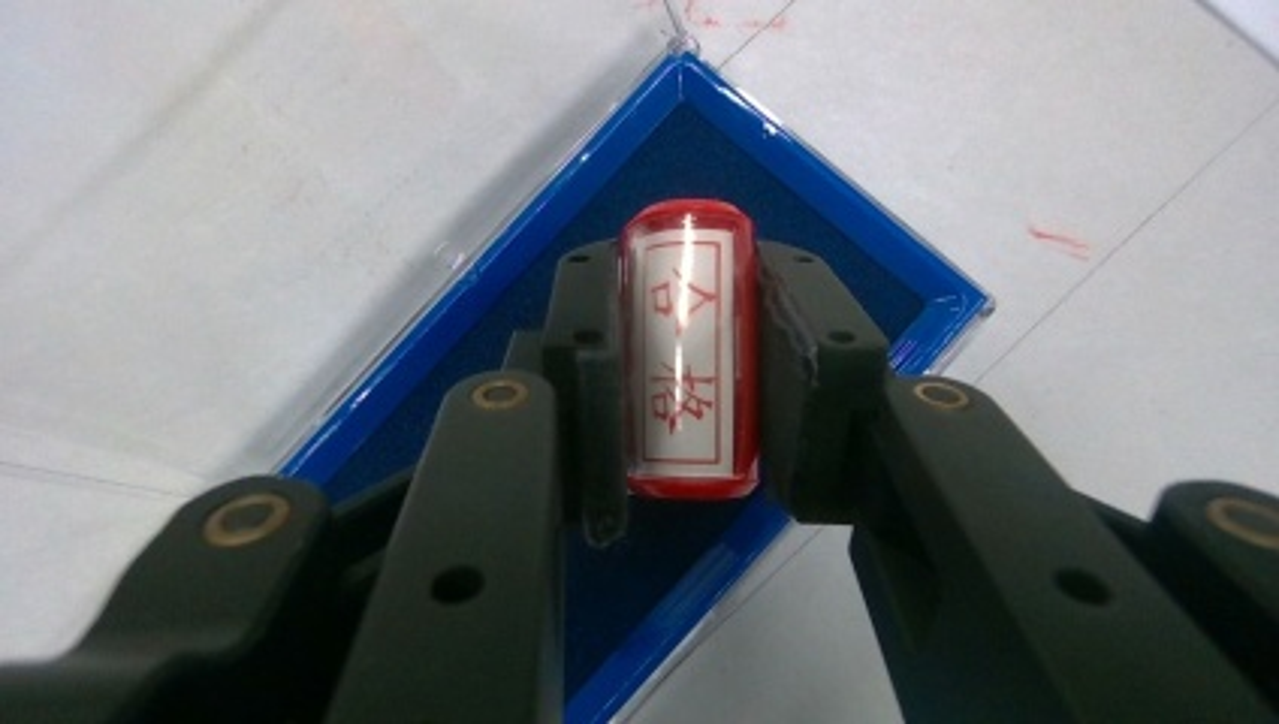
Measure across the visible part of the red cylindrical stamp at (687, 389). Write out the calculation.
Physical size ≈ 4.8 cm
Endpoints: (687, 200), (687, 496)
Apparent size = 496 - 200 = 296 px
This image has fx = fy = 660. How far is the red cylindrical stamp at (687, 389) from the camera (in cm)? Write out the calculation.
Distance from the camera = focal length · physical size / apparent size = 660 · 4.8 / 296 = 10.7 cm
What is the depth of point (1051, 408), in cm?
14.1
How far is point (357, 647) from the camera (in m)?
0.05
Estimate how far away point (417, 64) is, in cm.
16.0
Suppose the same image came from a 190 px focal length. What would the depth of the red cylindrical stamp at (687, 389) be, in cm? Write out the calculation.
Distance from the camera = focal length · physical size / apparent size = 190 · 4.8 / 296 = 3.1 cm
